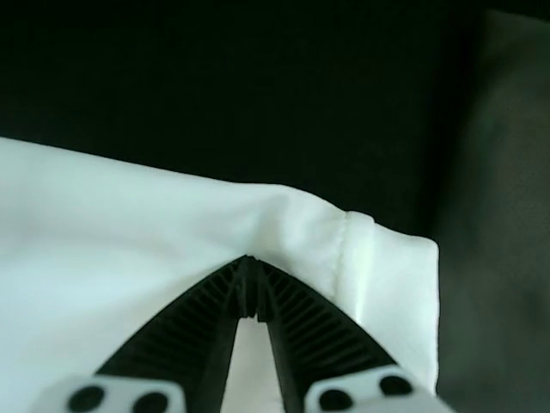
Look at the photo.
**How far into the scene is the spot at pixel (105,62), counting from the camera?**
13.2 centimetres

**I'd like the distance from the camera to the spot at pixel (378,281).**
13.1 centimetres

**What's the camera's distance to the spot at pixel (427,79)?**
13.4 centimetres

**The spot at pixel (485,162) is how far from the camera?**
13.2 centimetres

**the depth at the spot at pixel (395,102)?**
13.4 centimetres

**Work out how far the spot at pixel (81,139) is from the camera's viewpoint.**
13.2 centimetres

